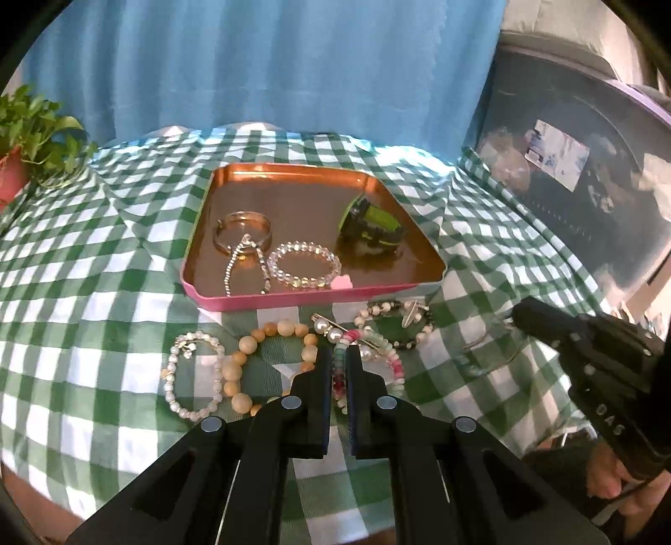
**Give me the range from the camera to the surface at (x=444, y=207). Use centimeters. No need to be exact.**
37 cm

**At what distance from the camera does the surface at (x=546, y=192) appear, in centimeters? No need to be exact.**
40 cm

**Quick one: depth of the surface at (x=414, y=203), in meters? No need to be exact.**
0.39 m

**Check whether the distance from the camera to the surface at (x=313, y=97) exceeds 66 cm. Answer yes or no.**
No

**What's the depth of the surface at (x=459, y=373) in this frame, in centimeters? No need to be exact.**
19 cm

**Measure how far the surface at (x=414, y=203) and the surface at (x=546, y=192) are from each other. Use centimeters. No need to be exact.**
34 cm

